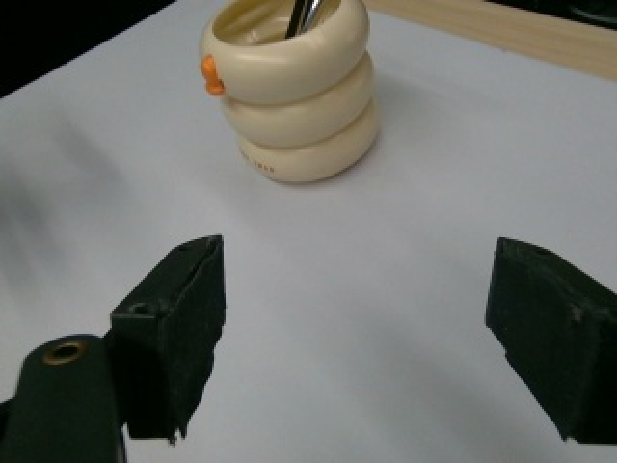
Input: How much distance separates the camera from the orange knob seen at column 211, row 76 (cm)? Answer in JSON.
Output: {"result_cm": 23.4}
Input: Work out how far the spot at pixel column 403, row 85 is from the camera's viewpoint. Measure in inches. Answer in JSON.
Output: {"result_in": 13.2}
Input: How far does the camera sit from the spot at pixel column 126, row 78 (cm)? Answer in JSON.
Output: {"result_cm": 44.8}
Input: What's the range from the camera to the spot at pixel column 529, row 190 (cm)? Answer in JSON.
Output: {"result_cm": 24.7}
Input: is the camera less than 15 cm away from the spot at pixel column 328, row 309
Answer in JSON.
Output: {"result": false}
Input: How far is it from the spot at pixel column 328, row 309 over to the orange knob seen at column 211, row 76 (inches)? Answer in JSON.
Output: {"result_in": 5.7}
